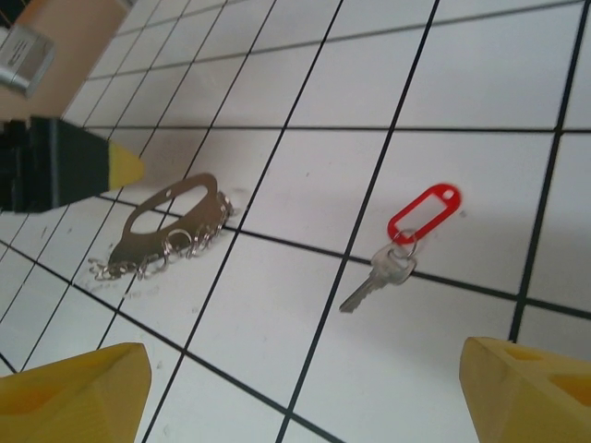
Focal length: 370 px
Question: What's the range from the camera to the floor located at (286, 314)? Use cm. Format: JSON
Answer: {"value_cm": 24.2}

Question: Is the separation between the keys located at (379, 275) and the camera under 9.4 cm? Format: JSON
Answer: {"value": false}

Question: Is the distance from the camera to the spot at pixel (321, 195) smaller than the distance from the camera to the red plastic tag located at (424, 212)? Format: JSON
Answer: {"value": false}

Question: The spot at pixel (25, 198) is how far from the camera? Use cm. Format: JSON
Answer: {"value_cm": 23.3}

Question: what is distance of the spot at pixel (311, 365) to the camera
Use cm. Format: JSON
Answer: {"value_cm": 21.8}

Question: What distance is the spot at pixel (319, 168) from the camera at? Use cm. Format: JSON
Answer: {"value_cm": 28.1}

